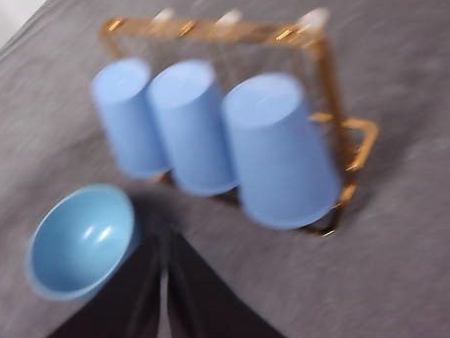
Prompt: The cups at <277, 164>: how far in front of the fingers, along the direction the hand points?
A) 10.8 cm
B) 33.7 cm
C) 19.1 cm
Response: C)

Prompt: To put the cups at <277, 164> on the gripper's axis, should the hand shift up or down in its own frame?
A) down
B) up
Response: A)

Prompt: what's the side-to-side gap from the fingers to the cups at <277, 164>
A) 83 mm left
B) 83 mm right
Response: B)

